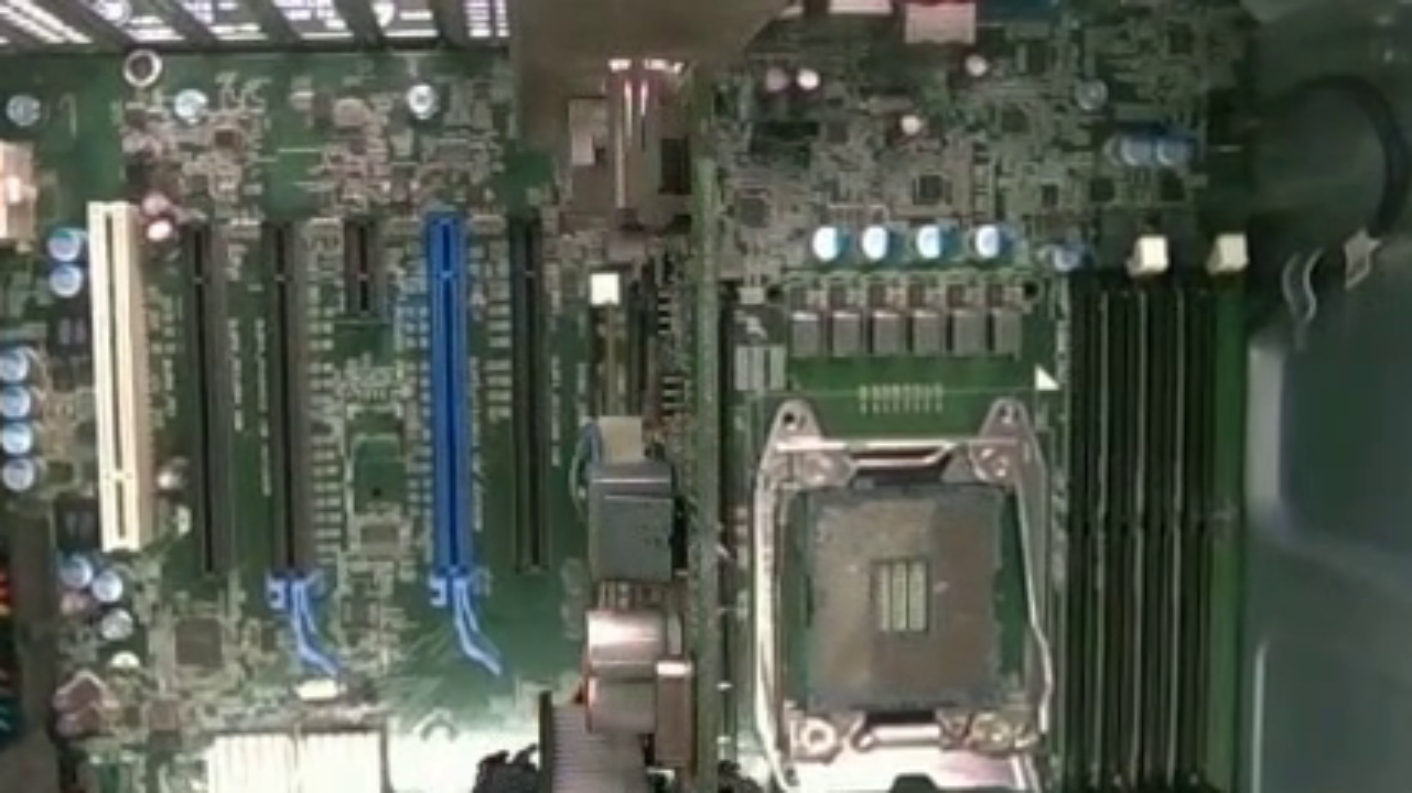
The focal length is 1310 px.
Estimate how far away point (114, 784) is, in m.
0.338
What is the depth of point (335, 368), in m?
0.332
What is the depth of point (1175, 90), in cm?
33.2
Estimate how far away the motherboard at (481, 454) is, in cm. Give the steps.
Real size ~ 31.6 cm
Edges: (4, 454), (1238, 454)
Size in pixels = 1238 - 4 = 1234 px
Distance from the camera = focal length * real size / size in pixels = 1310 * 31.6 / 1234 = 33.5 cm
